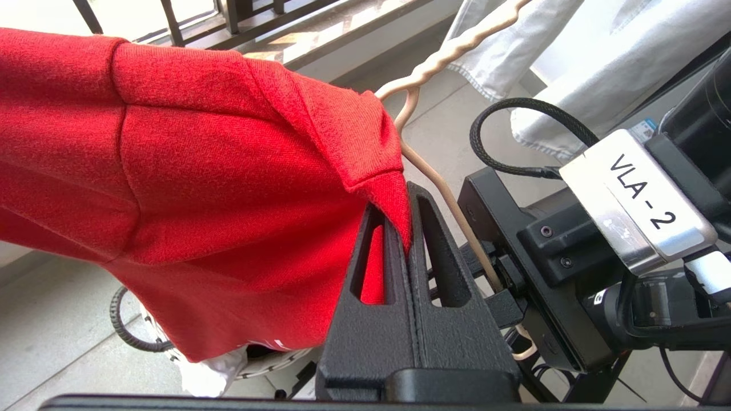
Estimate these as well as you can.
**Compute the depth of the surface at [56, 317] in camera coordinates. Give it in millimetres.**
857 mm

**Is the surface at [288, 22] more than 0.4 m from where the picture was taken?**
Yes

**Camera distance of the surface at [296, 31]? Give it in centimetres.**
96.7 cm

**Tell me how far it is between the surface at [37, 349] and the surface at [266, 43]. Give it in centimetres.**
89.0 cm

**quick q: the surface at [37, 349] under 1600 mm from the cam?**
Yes

